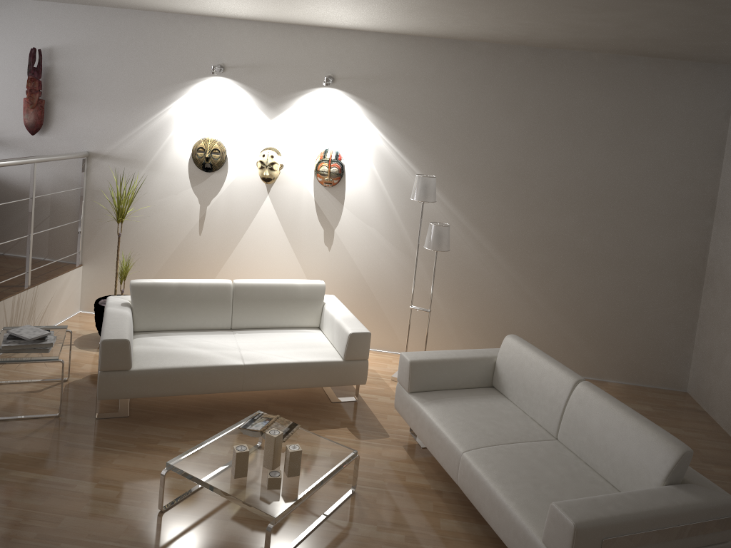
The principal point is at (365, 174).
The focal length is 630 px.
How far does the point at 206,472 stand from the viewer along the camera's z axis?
3.10 metres

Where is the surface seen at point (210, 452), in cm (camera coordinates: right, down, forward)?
(-81, 146, 329)

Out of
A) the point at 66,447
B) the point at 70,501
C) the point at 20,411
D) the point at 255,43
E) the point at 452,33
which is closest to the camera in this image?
the point at 70,501

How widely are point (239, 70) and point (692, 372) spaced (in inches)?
185

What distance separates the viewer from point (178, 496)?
3.27 meters

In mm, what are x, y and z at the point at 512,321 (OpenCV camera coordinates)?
(1291, 1292, 5476)

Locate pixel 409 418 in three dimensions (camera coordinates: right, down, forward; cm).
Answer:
(27, 152, 389)

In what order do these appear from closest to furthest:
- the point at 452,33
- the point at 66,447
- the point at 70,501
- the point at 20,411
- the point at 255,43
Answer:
the point at 70,501 → the point at 66,447 → the point at 20,411 → the point at 452,33 → the point at 255,43

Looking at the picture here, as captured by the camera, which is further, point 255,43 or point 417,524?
point 255,43

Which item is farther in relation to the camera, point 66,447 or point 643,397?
point 643,397

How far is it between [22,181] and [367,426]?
3.88 m

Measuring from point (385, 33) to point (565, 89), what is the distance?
1594mm

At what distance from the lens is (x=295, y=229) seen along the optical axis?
557 centimetres

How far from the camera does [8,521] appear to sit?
2978 millimetres

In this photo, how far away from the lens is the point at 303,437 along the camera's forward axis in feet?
11.6

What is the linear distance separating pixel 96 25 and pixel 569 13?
408cm

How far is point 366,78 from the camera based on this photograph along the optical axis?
540 centimetres

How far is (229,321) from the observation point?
4664 mm

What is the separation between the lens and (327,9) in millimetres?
4431

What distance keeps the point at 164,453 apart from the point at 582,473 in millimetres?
2340

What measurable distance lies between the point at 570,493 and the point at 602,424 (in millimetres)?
420

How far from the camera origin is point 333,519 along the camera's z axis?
3.23 metres
